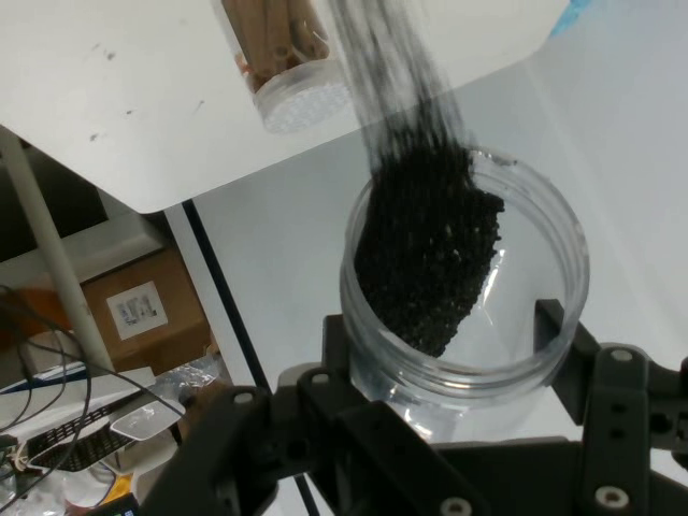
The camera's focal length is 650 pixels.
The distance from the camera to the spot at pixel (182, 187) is 0.837 meters.
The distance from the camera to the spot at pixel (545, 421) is 1.170 meters.
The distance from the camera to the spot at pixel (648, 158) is 1.108 meters.
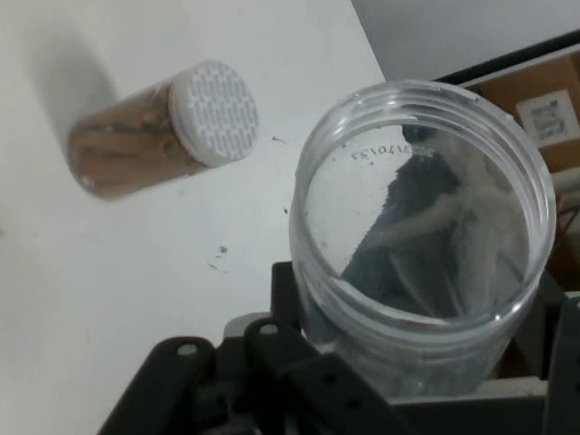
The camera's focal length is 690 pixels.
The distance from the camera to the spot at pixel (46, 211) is 0.452 meters.
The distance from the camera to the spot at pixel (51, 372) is 0.432 meters.
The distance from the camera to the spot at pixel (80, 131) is 0.469 meters.
